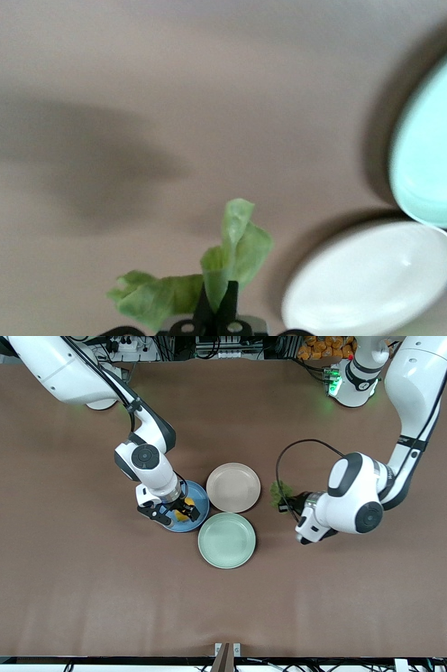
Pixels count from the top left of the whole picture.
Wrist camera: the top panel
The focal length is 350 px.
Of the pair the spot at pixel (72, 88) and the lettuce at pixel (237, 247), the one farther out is the spot at pixel (72, 88).
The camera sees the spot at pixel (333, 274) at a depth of 0.351m.
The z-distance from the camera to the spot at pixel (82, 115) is 0.233m.
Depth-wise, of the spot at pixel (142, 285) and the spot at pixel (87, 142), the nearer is the spot at pixel (142, 285).
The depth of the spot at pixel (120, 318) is 0.349m.
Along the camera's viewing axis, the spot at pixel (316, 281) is 0.351m out.
